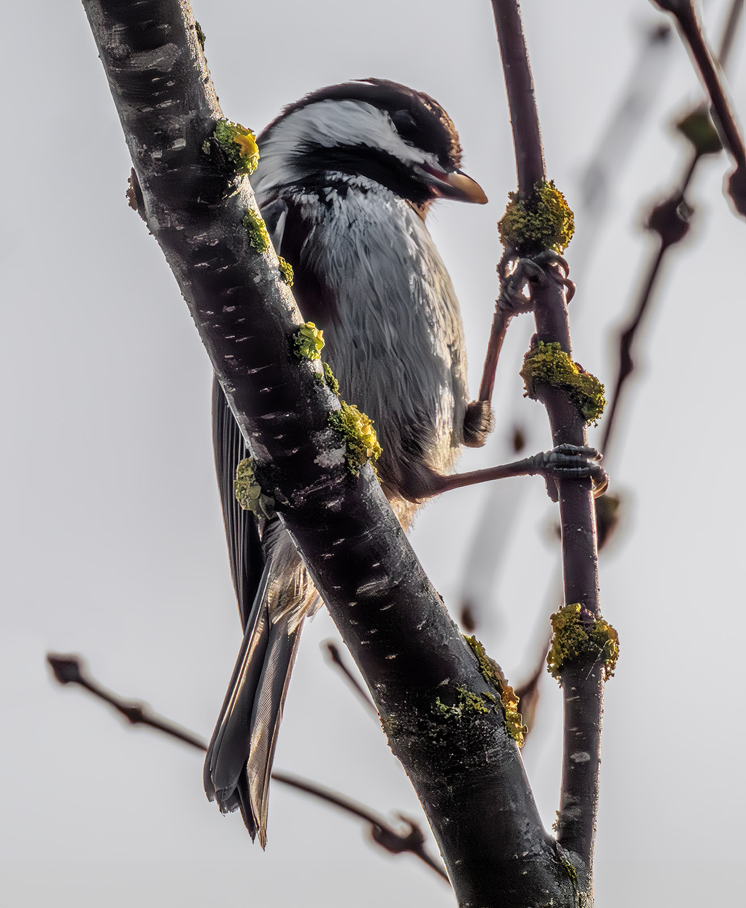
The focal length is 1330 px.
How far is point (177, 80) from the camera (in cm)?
12.9
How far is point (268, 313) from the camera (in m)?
0.138
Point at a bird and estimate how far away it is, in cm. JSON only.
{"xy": [372, 350], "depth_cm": 20.4}
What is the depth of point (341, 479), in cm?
14.3
